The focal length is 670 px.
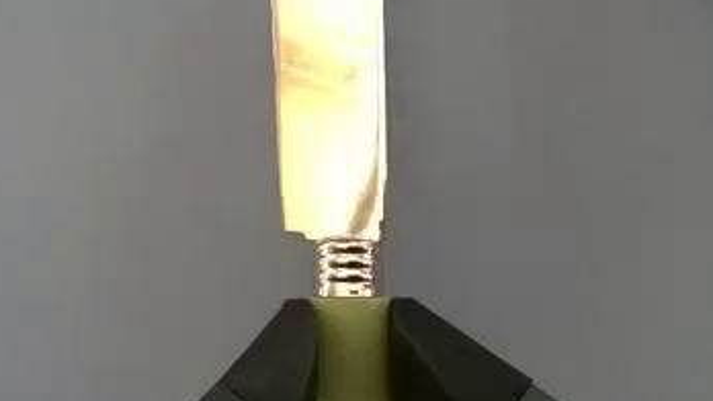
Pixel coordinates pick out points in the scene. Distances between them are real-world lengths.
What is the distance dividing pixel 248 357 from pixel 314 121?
42 mm

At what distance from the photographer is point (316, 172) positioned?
106 mm

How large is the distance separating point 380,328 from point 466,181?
41 millimetres

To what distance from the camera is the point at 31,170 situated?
13.8 cm

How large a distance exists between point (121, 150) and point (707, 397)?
122mm

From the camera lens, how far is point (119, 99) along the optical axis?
5.40 inches

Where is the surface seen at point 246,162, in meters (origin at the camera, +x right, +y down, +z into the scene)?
(-0.023, -0.008, 0.134)

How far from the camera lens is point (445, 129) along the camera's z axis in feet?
0.430

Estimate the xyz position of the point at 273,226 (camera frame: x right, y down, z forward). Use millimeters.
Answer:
(-17, 5, 133)

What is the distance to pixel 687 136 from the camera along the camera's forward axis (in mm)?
127

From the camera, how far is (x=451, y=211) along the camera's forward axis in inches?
5.11

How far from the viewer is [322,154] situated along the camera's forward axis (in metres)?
0.106

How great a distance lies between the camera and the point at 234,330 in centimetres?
13.2

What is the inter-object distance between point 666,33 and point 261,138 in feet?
0.257

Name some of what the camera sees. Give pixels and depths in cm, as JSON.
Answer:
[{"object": "silver blade", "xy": [328, 41], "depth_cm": 10.8}]
